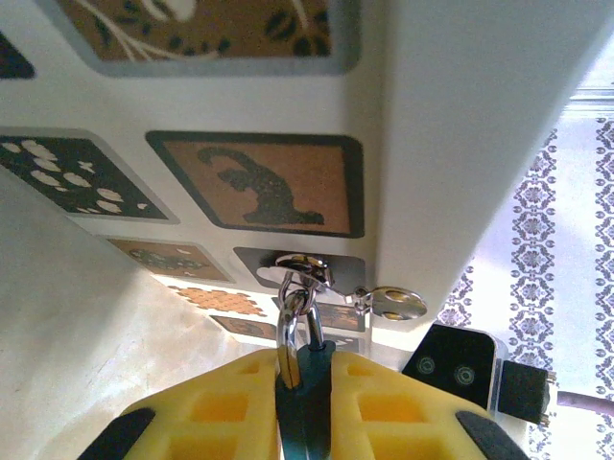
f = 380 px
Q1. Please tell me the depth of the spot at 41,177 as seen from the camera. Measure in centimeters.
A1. 7.2 cm

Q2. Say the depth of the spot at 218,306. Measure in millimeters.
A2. 139 mm

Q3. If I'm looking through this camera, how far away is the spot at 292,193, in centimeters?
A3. 6.1 cm

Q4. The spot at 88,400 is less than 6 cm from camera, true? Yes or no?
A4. no

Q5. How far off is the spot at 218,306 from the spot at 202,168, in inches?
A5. 3.5 in

